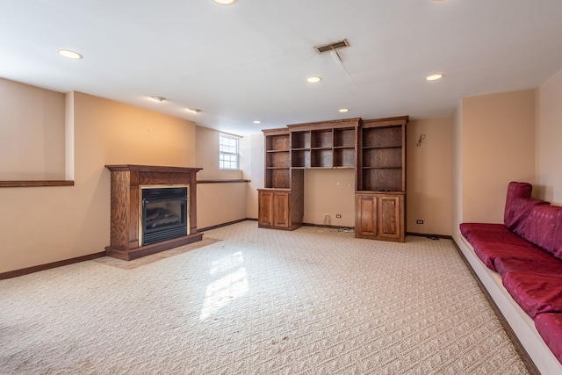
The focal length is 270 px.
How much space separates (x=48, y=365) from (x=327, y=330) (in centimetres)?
186

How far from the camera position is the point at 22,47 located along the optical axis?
2.46m

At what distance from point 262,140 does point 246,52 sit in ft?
15.1

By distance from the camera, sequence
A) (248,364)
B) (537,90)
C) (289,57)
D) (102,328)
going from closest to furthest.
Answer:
(248,364) → (102,328) → (289,57) → (537,90)

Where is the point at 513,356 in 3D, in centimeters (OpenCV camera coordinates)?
(152, 110, 174)

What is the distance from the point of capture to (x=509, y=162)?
3607 mm

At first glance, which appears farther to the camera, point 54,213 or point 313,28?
point 54,213

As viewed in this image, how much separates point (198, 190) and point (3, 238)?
310cm

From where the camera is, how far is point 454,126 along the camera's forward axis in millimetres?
4648

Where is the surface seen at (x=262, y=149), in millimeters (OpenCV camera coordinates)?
(-481, -1010, 7113)

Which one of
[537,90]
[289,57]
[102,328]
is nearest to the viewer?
[102,328]

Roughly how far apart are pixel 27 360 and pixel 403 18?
11.4 ft

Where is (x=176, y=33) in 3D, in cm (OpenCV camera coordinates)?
(-86, -128, 221)

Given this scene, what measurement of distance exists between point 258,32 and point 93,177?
335 cm

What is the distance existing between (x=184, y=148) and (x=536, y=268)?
5.42 m

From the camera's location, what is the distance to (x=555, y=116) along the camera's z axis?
306 cm

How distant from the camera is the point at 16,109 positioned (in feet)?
11.0

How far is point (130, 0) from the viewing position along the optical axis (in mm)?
1791

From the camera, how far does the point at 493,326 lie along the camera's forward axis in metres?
2.09

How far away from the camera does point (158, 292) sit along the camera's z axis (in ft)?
8.99

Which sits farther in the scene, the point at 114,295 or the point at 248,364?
the point at 114,295

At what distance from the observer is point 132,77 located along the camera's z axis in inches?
126
